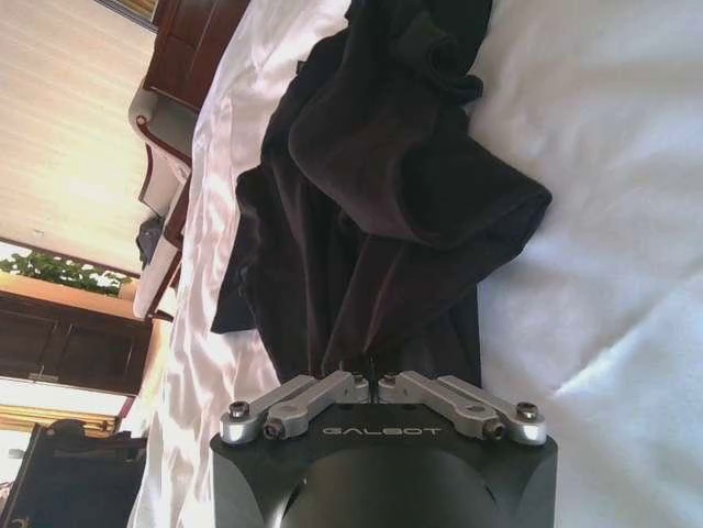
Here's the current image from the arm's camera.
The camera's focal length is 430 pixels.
The picture puts the spot at pixel 681,149 at a depth of 172 millimetres.
From where the picture was taken, the spot at pixel 63,23 is about 2878 millimetres away.
The depth gap between the spot at pixel 643,294 and the farther spot at pixel 286,129 is 348 millimetres.
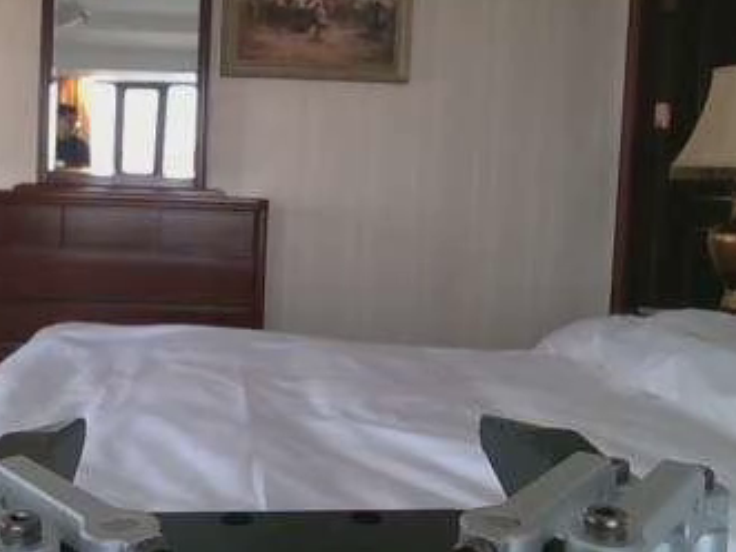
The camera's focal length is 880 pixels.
The picture puts the sheet seen at 279,401 at a depth of 1232 millimetres.
From where the picture was taken, the dresser seen at 112,265 is about 3133 millimetres away.
The depth gap between the spot at pixel 67,383 and the farther spot at pixel 292,30 is 2356 millimetres.
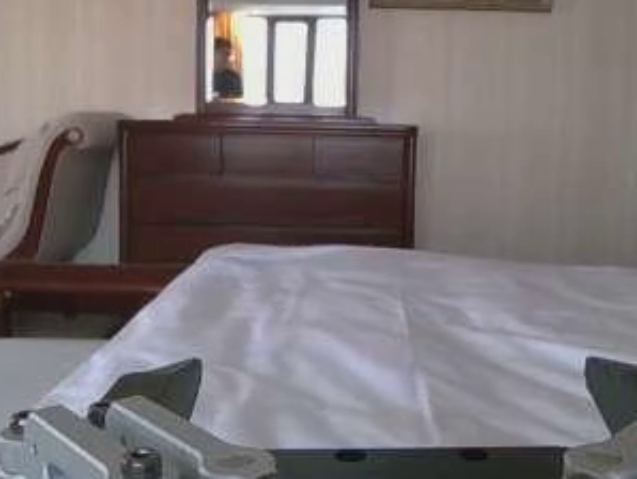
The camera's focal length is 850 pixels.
The picture puts the spot at pixel 398,170 at a depth of 3257 millimetres.
From where the picture was taken, the spot at pixel 439,300 is about 1339 millimetres away.
